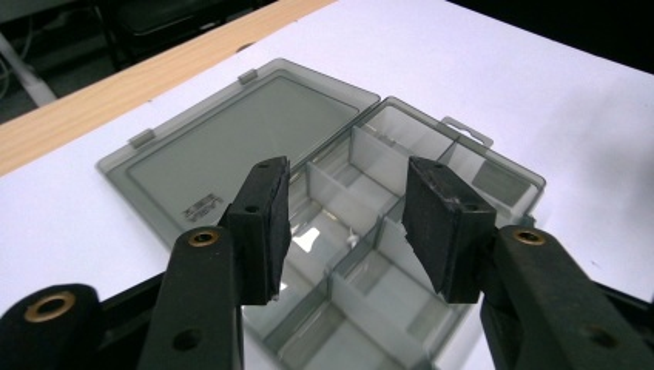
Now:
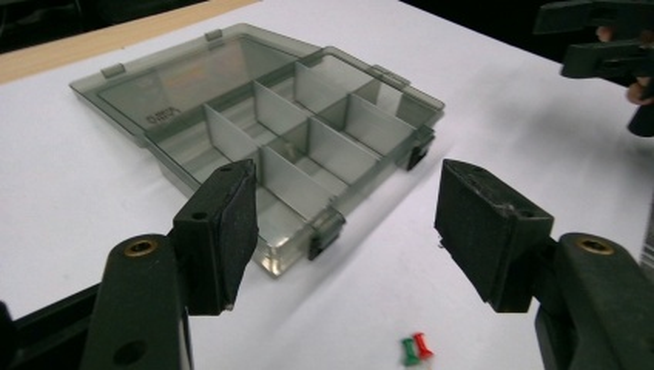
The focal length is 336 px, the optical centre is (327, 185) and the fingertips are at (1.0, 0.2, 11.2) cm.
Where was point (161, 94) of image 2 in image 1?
[197, 169]
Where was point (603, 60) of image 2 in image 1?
out of view
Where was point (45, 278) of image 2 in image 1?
out of view
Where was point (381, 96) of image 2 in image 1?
[456, 158]
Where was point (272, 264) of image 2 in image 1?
out of view
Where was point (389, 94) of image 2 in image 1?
[467, 158]
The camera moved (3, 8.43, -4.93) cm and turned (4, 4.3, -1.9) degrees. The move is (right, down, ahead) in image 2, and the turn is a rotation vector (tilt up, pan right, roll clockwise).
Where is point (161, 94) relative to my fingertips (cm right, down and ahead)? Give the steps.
Same point in image 1: (197, 169)
Lens distortion: small
Without the rotation = (197, 169) rotated by (-4, -4.3, 1.9) degrees = (168, 187)
Shift in y = 187 - 94 = 93 px
Pixels from centre = 187 - 185 = 2 px
Depth = (focal length * move down - pixels from centre * move ahead) / shift = (336 * 8.43 - 2 * (-4.93)) / 93 = (2832.48 - (-9.86)) / 93 = 2842.34 / 93 = 30.6 cm
Right of the camera = (x - centre x) * depth / focal length = (161 - 327) * 30.6 / 336 = -15.1 cm
Down from the camera = (y - centre y) * depth / focal length = (94 - 185) * 30.6 / 336 = -8.3 cm
From the fingertips = (right, down, depth) - fingertips = (-15.1, -8.3, 30.6) - (1.0, 0.2, 11.2) = (-16.1, -8.5, 19.4) cm
Between the fingers? no
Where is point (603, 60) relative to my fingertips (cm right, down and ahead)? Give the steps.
Same point in image 1: out of view, so can't triangulate
Depth by eye ≈ 23.0 cm
Right of the camera ≈ 19.2 cm
Down from the camera ≈ -8.6 cm
From the fingertips = (right, down, depth) - fingertips = (19.2, -8.6, 23.0) - (1.0, 0.2, 11.2) = (18.2, -8.8, 11.8) cm
Between the fingers? no
